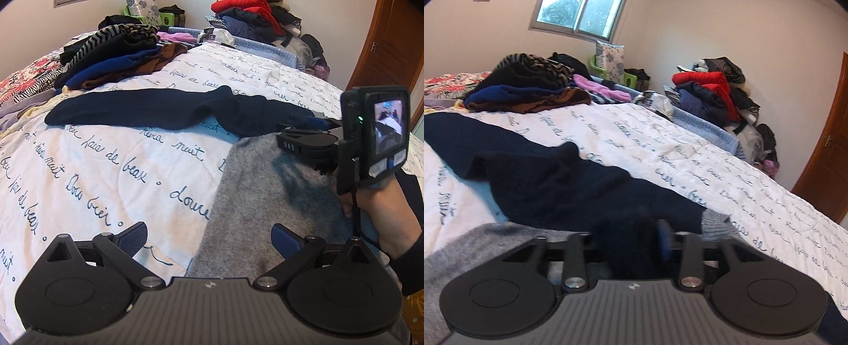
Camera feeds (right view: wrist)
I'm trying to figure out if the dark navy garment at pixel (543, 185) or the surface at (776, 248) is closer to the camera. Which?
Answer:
dark navy garment at pixel (543, 185)
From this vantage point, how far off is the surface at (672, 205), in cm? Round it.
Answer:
22
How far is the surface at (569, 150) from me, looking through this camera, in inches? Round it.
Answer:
9
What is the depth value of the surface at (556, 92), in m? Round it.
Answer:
0.43
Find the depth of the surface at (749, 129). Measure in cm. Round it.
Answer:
160
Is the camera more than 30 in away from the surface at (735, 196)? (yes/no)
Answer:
No
